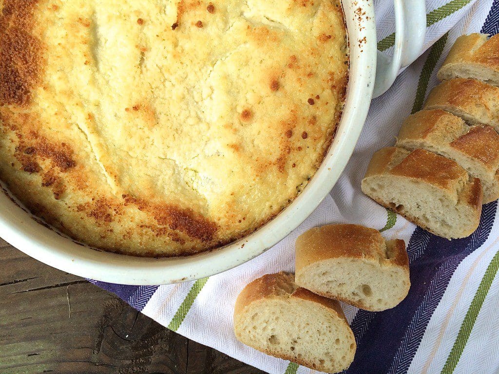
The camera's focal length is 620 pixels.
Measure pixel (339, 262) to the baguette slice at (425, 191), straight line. ~6.4 cm.
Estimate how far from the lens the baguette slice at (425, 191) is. ~35.7 cm.
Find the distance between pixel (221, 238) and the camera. ~29.4 cm.
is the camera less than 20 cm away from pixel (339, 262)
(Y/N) N.
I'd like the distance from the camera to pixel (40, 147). ~27.9 cm.
